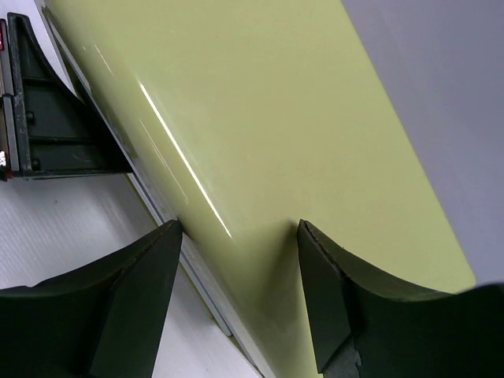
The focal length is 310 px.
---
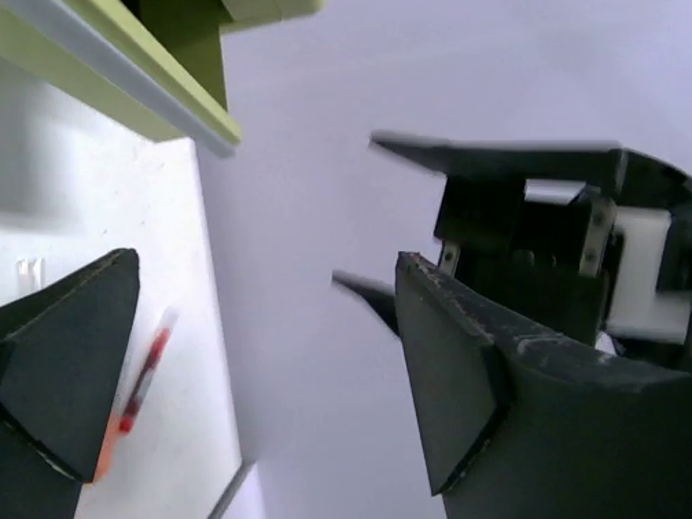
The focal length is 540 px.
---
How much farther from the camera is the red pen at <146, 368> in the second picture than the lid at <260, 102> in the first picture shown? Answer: 30.8 centimeters
